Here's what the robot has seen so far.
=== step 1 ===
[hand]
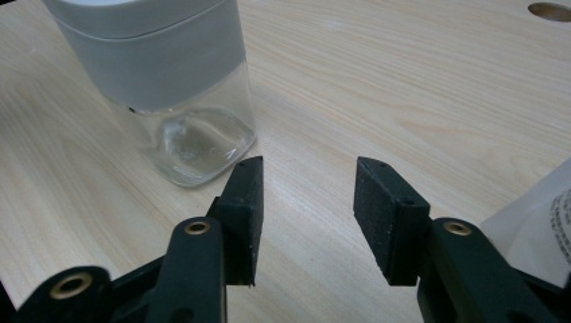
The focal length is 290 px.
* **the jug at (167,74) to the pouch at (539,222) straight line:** 6.5 in
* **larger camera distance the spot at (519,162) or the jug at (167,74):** the spot at (519,162)
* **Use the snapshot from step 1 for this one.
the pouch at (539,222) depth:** 4.6 in
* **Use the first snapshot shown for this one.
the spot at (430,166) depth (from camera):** 7.7 in
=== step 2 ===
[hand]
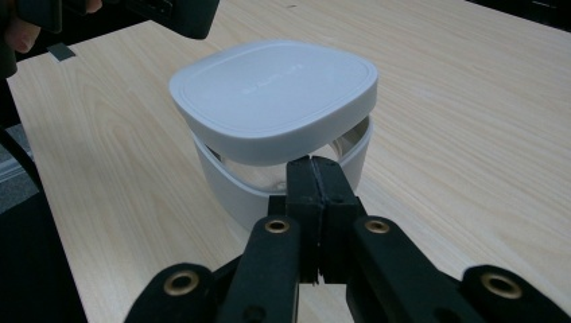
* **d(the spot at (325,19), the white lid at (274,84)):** 14.4 in
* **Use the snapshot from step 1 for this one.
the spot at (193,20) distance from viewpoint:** 4.7 in
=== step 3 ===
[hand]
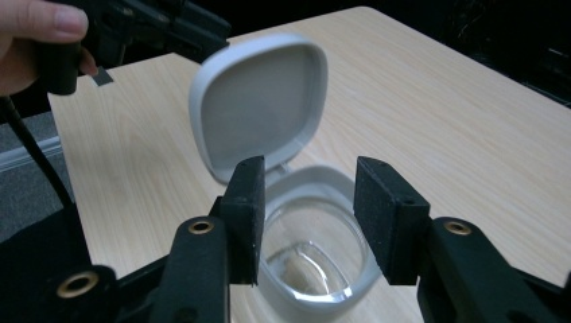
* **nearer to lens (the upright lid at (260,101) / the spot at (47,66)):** the upright lid at (260,101)
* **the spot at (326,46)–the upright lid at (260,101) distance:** 15.2 in
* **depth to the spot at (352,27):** 21.6 in
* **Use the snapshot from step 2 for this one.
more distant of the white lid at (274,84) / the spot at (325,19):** the spot at (325,19)
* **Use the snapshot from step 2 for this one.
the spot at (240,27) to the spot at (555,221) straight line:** 15.9 in
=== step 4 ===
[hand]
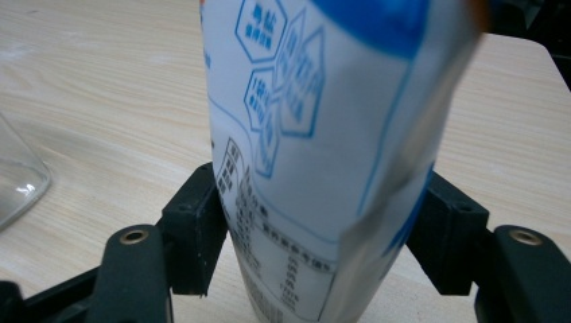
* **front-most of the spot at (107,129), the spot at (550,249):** the spot at (550,249)
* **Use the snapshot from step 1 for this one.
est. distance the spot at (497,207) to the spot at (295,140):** 5.2 in
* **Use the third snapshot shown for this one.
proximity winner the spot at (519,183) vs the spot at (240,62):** the spot at (240,62)
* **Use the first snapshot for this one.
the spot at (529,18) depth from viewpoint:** 12.6 in
